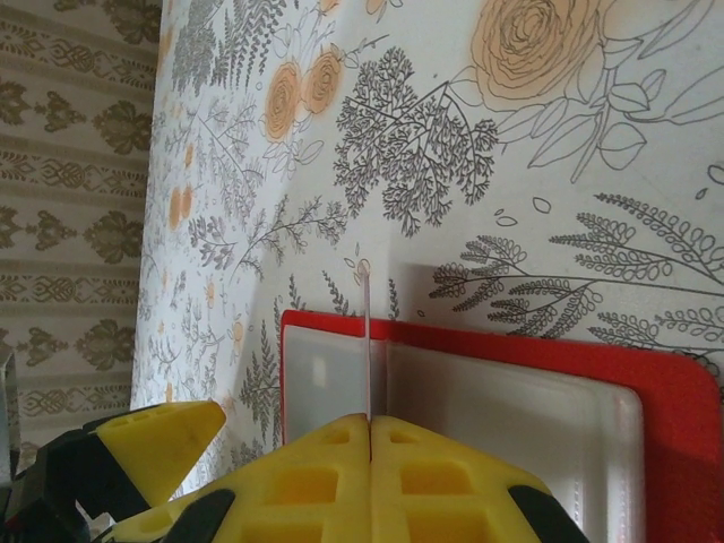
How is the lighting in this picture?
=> The light is soft and fairly dim, with gentle shadows across the surface.
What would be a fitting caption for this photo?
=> A yellow gripper works above a red and white object on a floral-patterned surface.
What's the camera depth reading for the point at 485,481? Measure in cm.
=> 6.5 centimeters.
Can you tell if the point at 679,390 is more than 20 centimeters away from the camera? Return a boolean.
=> False
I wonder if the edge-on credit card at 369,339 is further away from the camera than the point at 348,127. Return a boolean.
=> False
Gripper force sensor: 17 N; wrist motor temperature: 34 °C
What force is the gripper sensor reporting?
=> The gripper force sensor reports 17 N.
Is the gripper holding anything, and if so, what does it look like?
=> Yes, a thin, pale, flat item seen edge-on is pinched between its yellow fingers.
